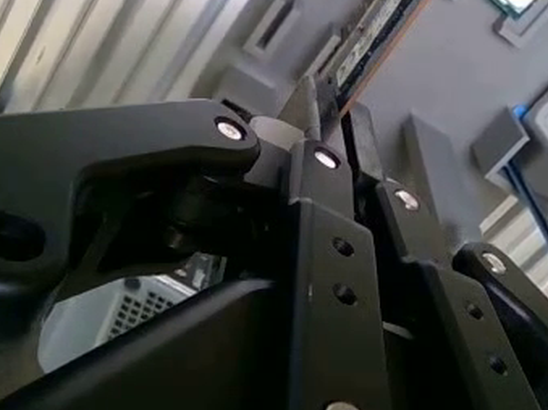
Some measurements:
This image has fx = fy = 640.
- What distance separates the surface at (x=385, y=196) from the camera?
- 12.1 cm
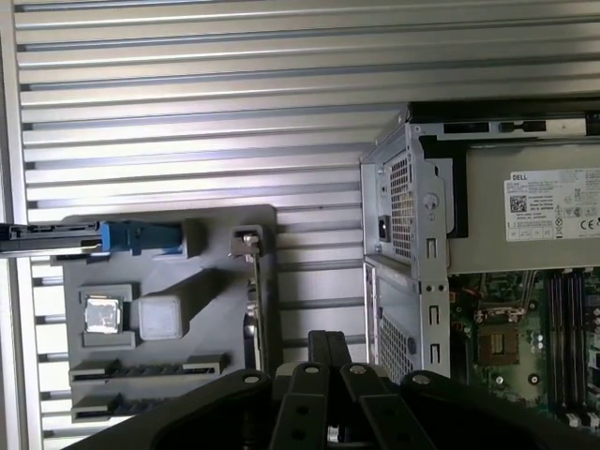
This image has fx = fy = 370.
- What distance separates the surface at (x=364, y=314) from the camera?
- 37.9 cm
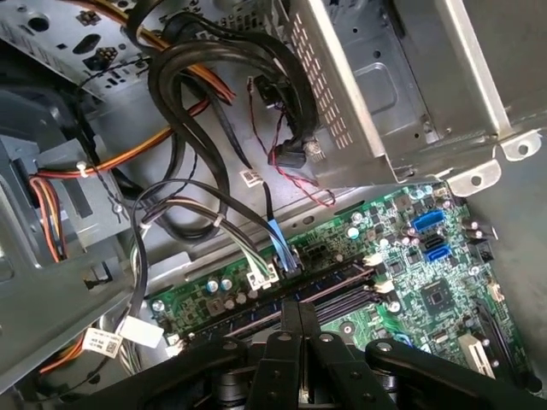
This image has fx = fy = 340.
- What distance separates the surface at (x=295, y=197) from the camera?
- 25.8 cm
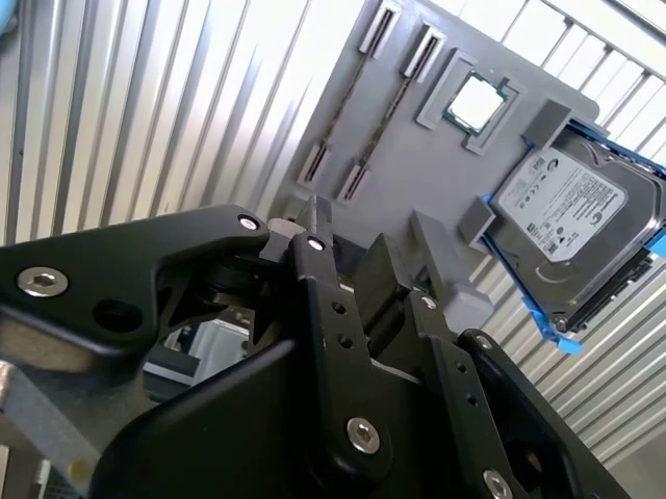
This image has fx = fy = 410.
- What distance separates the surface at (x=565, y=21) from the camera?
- 30.3 cm
